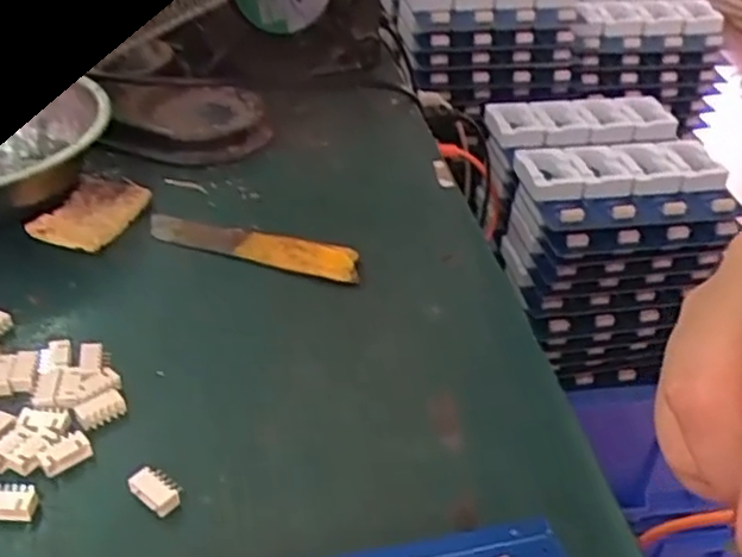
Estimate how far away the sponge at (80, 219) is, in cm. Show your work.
Edge pixels: (24, 230), (151, 193)
Real span: about 6.1 cm
Span in pixels = sqrt((151 - 24)^2 + (230 - 193)^2) = 132 px
Focal length: about 780 px
Distance from the camera = focal length * real span / span in pixels = 780 * 6.1 / 132 = 36.0 cm
